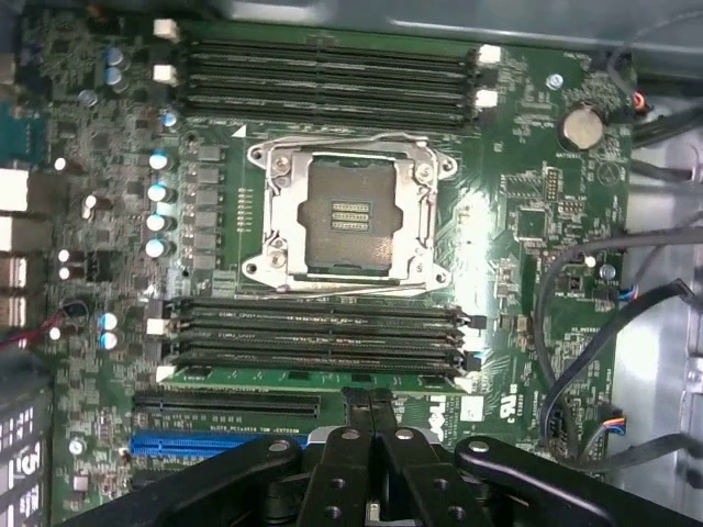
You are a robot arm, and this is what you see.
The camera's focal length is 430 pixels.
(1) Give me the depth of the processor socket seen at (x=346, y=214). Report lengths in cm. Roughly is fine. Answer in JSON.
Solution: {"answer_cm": 21}
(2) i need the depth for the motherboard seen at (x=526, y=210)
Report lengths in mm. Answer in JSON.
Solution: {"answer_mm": 219}
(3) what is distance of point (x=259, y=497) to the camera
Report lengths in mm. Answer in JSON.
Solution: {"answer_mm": 93}
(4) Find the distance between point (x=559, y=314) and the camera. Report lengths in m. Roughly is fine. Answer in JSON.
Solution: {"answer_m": 0.22}
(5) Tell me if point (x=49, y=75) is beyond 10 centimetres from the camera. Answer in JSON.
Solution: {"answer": true}
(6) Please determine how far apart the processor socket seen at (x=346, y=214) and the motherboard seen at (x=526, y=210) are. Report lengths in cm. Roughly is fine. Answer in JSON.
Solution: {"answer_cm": 9}
